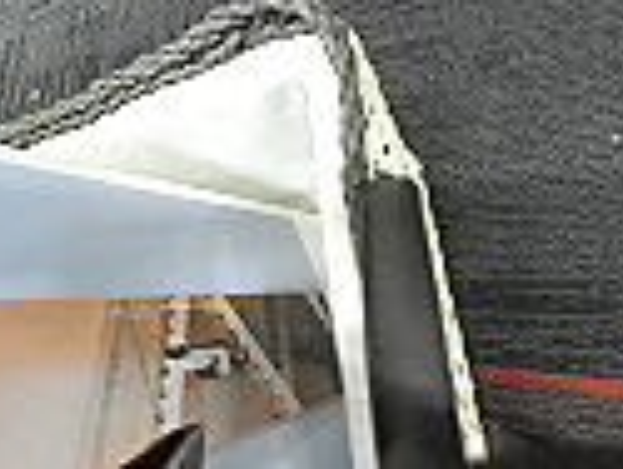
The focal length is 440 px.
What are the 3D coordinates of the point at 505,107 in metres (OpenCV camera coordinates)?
(0.122, -0.080, 0.287)

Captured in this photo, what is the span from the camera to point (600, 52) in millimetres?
272

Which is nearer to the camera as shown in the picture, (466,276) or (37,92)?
(466,276)

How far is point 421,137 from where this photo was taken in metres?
0.30

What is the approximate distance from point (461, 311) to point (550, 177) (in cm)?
9.5

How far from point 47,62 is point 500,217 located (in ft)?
1.76

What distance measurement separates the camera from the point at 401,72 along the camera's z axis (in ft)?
1.05

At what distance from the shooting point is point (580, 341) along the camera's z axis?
0.25 metres

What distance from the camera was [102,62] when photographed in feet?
1.52

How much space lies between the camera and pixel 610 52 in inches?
10.64

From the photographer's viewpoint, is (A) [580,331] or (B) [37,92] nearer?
(A) [580,331]

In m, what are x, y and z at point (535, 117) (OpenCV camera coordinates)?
(0.136, -0.072, 0.279)

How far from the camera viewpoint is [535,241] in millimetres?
265

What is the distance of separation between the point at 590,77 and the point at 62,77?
51.5cm

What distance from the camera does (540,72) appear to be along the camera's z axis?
28.3cm

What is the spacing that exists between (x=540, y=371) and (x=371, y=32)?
259 mm

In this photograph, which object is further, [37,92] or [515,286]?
[37,92]

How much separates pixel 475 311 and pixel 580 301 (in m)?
0.05

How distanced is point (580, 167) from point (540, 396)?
0.13m

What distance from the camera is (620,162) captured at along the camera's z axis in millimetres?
257

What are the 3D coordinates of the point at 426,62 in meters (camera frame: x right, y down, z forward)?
(0.080, -0.121, 0.316)
